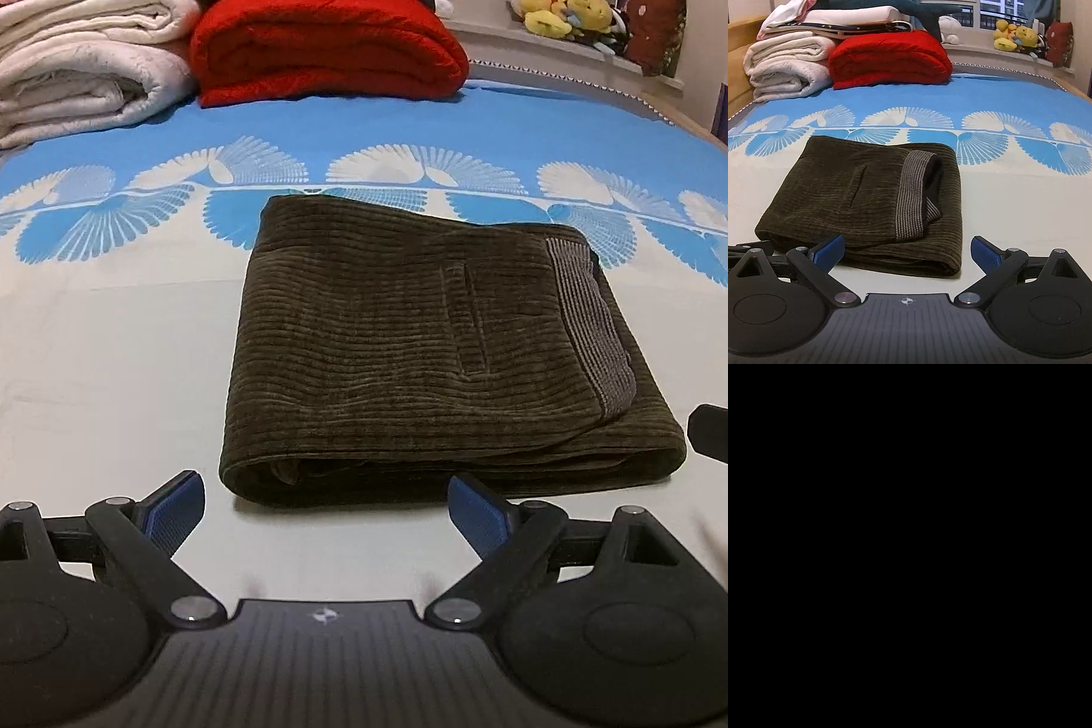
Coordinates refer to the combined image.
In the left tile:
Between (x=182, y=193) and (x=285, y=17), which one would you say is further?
(x=285, y=17)

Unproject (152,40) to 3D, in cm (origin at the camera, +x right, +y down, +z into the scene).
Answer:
(-43.8, -70.4, 69.7)

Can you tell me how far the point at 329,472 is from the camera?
0.263 meters

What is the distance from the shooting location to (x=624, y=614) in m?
0.053

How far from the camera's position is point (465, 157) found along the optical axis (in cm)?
63.9

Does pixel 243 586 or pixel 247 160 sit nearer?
pixel 243 586

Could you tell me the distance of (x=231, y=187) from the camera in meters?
0.548

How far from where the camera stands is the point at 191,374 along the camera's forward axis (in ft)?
1.096

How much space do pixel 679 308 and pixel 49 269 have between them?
74.1 centimetres

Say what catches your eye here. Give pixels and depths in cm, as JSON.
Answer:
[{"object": "red blanket", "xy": [329, 40], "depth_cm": 72.3}, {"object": "bed sheet", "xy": [39, 359], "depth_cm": 33.7}]

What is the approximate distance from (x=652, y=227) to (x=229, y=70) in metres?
0.849

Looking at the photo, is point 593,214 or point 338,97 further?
point 338,97

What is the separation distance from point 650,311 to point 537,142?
468 mm

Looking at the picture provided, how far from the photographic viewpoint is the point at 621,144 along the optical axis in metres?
0.784

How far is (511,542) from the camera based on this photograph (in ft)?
0.267

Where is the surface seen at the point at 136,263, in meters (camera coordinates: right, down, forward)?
(-0.245, -0.111, 0.435)

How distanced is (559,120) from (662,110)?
79.6cm

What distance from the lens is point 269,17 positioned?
66.2cm
